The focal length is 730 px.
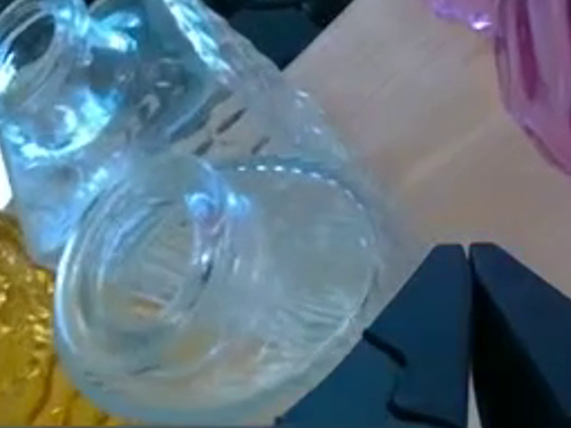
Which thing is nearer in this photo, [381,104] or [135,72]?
[135,72]

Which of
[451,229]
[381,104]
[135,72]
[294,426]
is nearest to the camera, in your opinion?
[294,426]

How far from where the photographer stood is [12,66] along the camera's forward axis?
0.471 ft

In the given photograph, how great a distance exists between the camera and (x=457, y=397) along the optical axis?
6.2 cm

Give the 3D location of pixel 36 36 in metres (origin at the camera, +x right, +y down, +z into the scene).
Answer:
(-0.048, -0.035, 0.149)

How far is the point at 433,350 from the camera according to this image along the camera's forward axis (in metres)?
0.070

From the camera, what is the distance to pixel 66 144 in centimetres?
14.6

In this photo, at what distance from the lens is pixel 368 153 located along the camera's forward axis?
19.9 cm

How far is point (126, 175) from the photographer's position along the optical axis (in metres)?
0.137

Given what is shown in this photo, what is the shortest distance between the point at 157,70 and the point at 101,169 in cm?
2.2

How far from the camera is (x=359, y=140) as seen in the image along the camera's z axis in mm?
202

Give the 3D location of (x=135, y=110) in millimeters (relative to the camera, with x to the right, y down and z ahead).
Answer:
(-28, -20, 144)

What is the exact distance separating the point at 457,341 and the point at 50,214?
0.098 metres

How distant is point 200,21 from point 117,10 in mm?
17

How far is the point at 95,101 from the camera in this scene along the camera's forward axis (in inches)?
5.69

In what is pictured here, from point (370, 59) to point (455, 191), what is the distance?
0.177ft

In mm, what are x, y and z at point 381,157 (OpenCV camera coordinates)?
(27, -15, 196)

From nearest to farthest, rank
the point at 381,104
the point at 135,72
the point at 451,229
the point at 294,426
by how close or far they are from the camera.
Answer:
the point at 294,426, the point at 135,72, the point at 451,229, the point at 381,104

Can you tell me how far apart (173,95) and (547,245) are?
8.8 cm

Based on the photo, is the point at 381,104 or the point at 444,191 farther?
the point at 381,104

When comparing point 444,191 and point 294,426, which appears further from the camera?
point 444,191

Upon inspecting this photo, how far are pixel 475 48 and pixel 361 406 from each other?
14.9 cm

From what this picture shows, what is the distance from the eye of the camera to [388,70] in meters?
0.205
